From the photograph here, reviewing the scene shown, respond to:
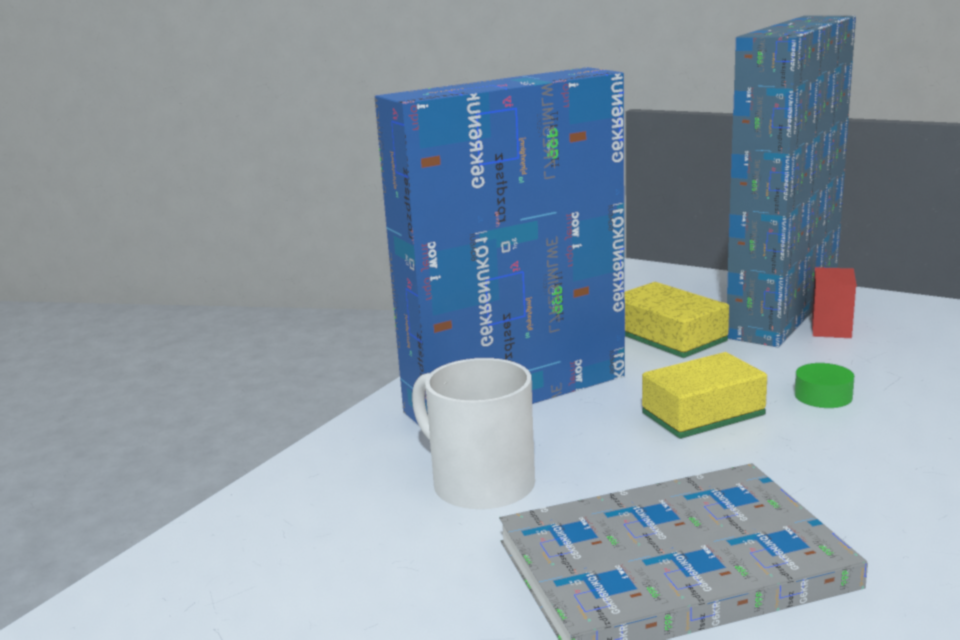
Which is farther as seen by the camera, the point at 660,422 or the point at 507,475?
the point at 660,422

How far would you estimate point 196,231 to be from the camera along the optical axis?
366.8cm

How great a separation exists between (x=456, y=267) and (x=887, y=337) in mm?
471

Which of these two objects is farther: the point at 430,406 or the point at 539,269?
the point at 539,269

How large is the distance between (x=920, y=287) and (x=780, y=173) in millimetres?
414

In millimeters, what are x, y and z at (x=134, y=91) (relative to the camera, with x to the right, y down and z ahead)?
(-1196, -791, 3521)

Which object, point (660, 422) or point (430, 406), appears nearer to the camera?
point (430, 406)

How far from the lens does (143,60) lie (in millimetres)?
3472

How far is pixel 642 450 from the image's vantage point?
83.6 cm

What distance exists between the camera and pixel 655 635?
0.611 m

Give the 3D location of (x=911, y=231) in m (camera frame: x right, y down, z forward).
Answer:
(0.528, -0.108, 1.245)

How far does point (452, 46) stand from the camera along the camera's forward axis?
127.39 inches

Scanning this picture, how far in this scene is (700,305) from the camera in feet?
3.368

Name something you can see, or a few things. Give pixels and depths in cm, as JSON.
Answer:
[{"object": "sponge", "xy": [674, 319], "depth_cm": 100.0}]

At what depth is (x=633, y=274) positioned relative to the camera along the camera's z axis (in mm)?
1253

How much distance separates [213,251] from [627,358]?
2.906 m

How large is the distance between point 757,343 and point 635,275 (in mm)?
251

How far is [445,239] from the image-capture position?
833 mm
